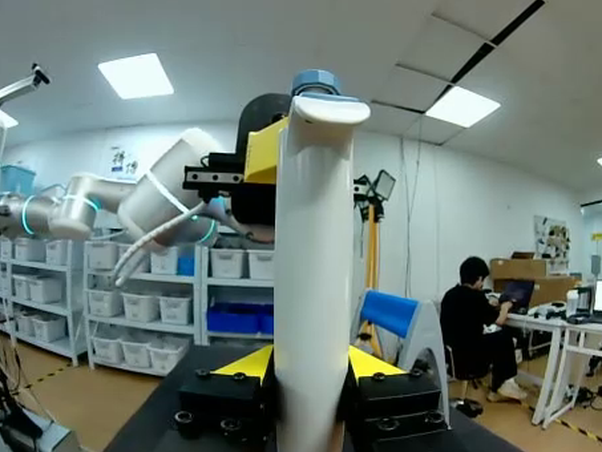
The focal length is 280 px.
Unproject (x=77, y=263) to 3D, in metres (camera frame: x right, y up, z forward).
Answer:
(-2.265, -0.329, 2.155)

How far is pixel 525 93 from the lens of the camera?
1.77 m

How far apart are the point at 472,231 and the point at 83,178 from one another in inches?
144.29

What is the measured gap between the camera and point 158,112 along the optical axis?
2603 millimetres

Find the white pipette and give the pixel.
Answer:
[314,269]

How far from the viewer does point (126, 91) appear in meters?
2.07

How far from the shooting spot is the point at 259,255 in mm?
2191

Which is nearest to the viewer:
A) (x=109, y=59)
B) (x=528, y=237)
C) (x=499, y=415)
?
(x=499, y=415)

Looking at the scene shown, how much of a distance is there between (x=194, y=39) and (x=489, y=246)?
3875 millimetres

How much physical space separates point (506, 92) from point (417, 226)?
5.806ft

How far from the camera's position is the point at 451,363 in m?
1.55

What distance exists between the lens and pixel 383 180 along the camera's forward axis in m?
2.11

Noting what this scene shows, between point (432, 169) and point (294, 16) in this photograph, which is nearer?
point (294, 16)

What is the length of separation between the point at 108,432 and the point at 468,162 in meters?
4.53

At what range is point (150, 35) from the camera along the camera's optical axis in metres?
1.50

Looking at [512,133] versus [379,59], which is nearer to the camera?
[379,59]

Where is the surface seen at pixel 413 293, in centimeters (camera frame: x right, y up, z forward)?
(122.0, -71.3, 279.7)

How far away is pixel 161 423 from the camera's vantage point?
0.39 m
